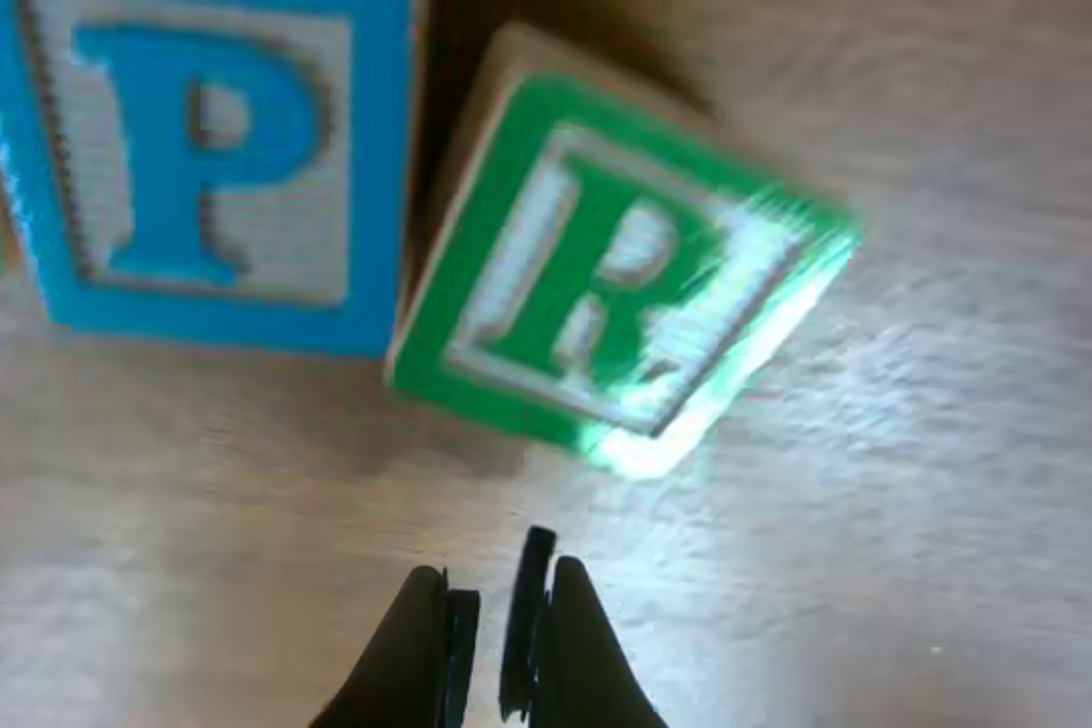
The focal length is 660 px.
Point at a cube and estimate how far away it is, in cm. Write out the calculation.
Pixel: (201, 118)
Edge pixels: (7, 177), (405, 177)
Size in the image = 405 - 7 = 398 px
Physical size ≈ 3.0 cm
Distance = focal length · physical size / size in the image = 660 · 3.0 / 398 = 5.0 cm
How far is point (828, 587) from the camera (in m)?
0.122
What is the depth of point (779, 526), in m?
0.112
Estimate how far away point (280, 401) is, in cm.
9.8
